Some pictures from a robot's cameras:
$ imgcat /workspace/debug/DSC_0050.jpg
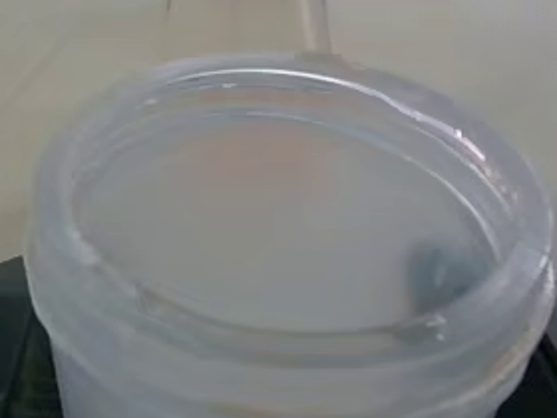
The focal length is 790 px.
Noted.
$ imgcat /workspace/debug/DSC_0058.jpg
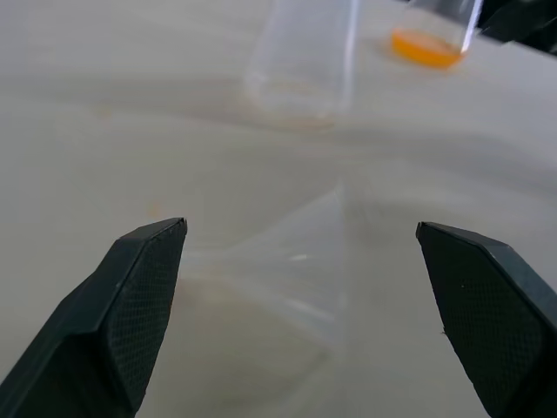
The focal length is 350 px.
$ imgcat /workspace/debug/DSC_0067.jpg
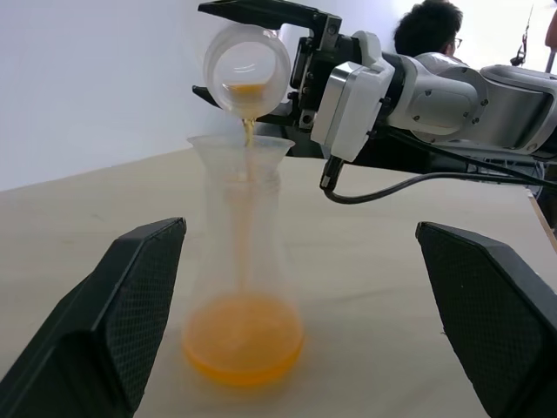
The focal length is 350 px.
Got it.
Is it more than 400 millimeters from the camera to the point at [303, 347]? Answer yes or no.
no
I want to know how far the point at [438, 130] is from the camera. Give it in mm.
247 millimeters
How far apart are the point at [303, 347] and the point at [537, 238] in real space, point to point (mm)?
418 millimeters
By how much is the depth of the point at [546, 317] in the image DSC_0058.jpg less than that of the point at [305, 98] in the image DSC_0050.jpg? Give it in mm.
33 millimeters
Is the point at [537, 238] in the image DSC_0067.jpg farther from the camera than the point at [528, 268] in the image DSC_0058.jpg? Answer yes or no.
yes
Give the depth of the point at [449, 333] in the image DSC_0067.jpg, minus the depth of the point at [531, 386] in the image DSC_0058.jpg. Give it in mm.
25 millimeters
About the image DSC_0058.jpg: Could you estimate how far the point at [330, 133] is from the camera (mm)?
236 millimeters
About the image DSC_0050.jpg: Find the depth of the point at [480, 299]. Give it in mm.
69 millimeters
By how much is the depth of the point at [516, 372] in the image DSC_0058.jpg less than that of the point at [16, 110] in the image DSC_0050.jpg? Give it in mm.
397 millimeters
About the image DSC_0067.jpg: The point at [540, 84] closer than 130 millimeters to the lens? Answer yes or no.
no
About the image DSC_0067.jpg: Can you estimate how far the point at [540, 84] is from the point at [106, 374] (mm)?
300 millimeters
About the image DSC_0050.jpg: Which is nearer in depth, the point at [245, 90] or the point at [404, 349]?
the point at [404, 349]
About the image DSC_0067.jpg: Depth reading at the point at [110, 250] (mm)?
71 millimeters
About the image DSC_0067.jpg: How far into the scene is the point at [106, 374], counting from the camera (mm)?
61 millimeters
